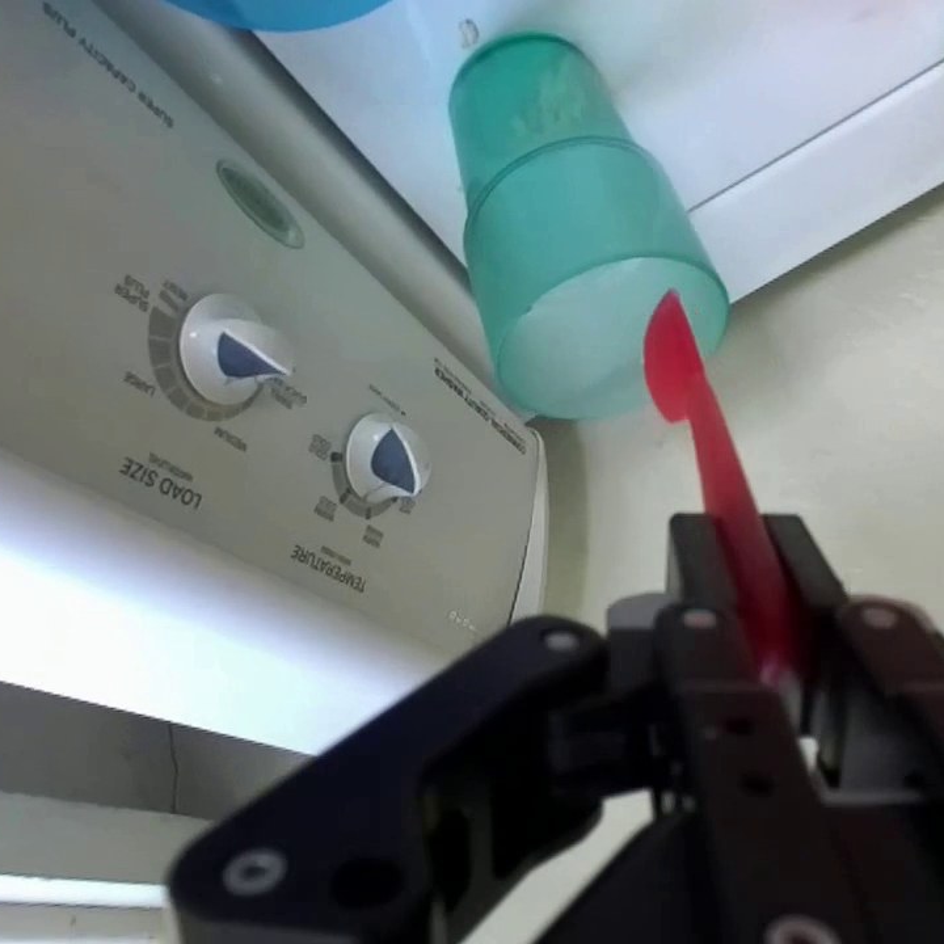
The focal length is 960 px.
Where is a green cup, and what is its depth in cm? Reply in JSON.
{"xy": [585, 247], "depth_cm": 31.4}
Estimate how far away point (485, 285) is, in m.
0.338
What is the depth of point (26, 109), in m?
0.281
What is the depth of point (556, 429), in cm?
66.0
